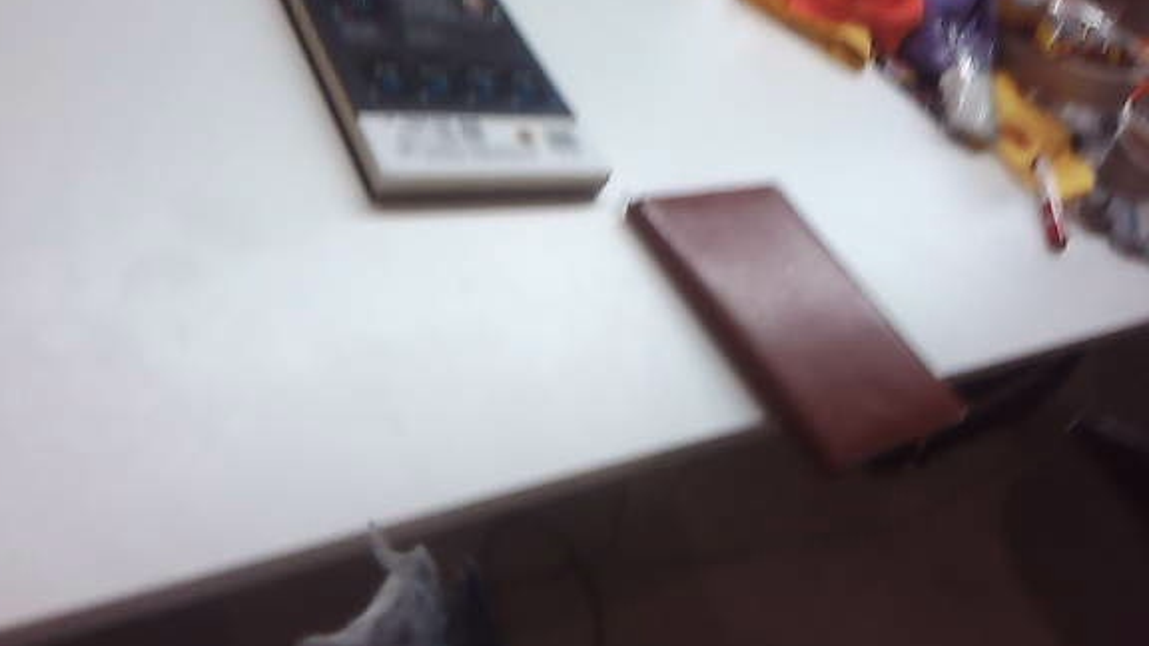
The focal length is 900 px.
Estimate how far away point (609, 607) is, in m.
1.290
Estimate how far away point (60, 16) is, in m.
0.542
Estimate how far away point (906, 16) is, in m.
1.031
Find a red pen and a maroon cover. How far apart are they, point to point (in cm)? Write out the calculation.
Red pen: at (1050, 194), depth ≈ 92.5 cm
Maroon cover: at (800, 329), depth ≈ 59.1 cm
Offset across the image ≈ 36.7 cm
Depth offset = 92.5 − 59.1 = 33.4 cm
Straight-line distance = √(offset across the image² + depth offset²) = √(36.7² + 33.4²) = 49.6 cm
